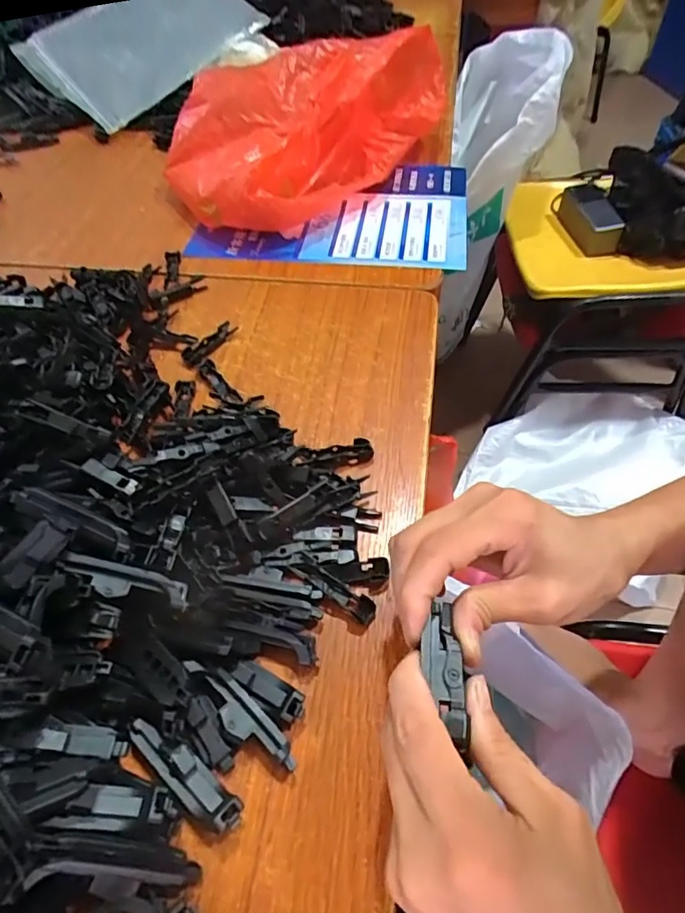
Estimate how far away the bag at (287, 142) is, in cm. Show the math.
Opposite edges: (164, 172), (446, 98)
Physical span ~ 32.2 cm
Apparent span = sqrt((446 - 164)**2 + (172 - 98)**2) = 292 px
Focal length ~ 500 px
Depth = focal length * physical span / apparent span = 500 * 32.2 / 292 = 55.1 cm
